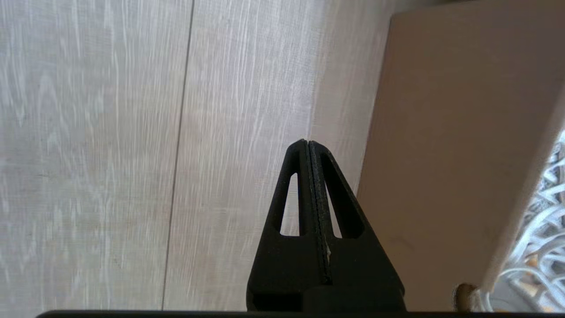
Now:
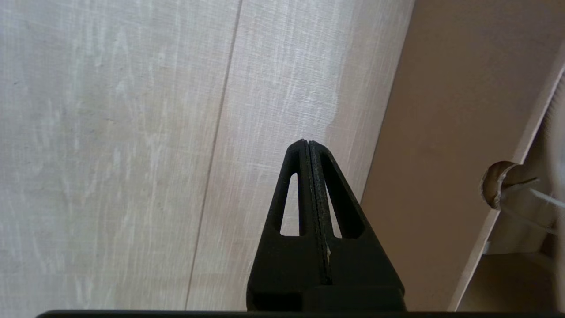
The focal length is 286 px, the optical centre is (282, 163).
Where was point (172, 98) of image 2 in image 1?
[117, 146]
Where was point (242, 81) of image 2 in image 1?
[199, 120]
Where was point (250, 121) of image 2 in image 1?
[212, 163]
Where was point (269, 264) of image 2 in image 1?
on the gripper
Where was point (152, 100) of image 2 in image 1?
[94, 150]
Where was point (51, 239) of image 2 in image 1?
out of view
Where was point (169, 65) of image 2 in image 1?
[110, 110]
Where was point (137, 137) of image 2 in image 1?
[81, 192]
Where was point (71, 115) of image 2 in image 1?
out of view
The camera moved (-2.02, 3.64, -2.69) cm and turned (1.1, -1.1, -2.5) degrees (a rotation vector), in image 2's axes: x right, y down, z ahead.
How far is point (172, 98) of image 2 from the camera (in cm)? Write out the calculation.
In image 1: (117, 146)
Lens distortion: small
Corrected for the turn = (117, 146) rotated by (-1.1, 1.1, 2.5) degrees = (125, 145)
Disparity in x = 125 - 172 = -47 px
Pixels from centre = 125 - 282 = -157 px
Depth = (focal length × move right - pixels from centre × move ahead) / disparity = (286 × (-2.02) - (-157) × (-2.69)) / (-47) = (-577.72 - 422.33) / (-47) = -1000.05 / (-47) = 21.3 cm
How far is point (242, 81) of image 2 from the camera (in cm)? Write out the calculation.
In image 1: (199, 120)
Lens distortion: small
Corrected for the turn = (199, 120) rotated by (-1.1, 1.1, 2.5) degrees = (207, 122)
Disparity in y = 122 - 81 = 41 px
Pixels from centre = 122 - 163 = -41 px
Depth = (focal length × move down - pixels from centre × move ahead) / disparity = (286 × 3.64 - (-41) × (-2.69)) / 41 = (1041.04 - 110.29) / 41 = 930.75 / 41 = 22.7 cm
